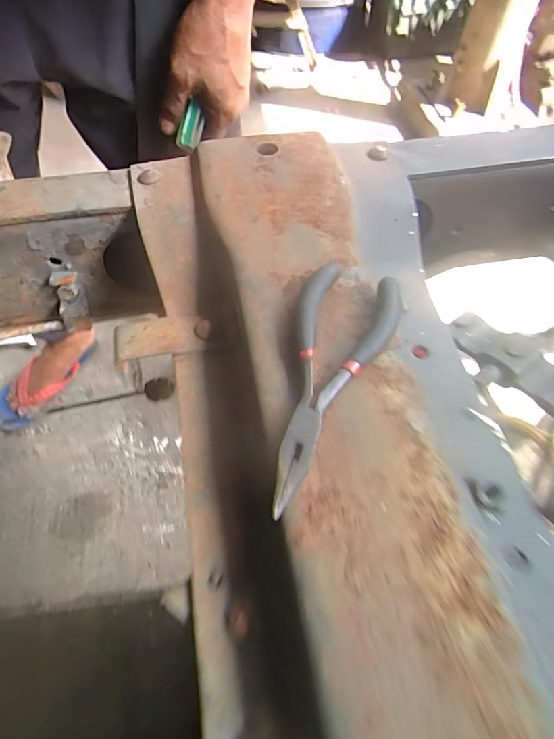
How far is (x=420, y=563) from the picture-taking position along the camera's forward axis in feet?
0.475

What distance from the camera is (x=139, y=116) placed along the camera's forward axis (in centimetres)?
42.6

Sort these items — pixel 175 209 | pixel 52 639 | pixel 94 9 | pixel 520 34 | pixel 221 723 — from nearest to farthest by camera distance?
pixel 221 723
pixel 175 209
pixel 94 9
pixel 52 639
pixel 520 34

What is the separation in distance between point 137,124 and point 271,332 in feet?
1.181

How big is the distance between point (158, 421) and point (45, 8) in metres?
0.684

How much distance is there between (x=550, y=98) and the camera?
1.237 m

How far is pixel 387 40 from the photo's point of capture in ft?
4.974

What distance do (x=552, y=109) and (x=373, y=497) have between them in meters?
1.593

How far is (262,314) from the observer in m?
0.203

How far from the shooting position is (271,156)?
27.6 cm

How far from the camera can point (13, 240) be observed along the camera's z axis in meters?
0.274

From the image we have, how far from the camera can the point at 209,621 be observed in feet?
0.523

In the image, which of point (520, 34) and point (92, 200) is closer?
point (92, 200)

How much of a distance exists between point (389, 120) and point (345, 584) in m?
1.599

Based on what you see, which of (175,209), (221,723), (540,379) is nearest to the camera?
(221,723)

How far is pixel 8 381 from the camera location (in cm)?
91.0

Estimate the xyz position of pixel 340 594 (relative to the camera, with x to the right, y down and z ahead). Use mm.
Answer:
(21, 75, 140)

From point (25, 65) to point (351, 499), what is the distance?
0.468 meters

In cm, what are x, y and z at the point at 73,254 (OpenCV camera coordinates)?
(-14.2, -8.0, 29.1)

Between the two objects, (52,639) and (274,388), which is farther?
(52,639)

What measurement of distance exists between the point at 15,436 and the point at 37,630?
0.372 m

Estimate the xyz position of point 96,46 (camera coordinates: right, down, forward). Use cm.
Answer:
(-16.2, -29.0, 37.6)

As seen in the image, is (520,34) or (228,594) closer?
(228,594)
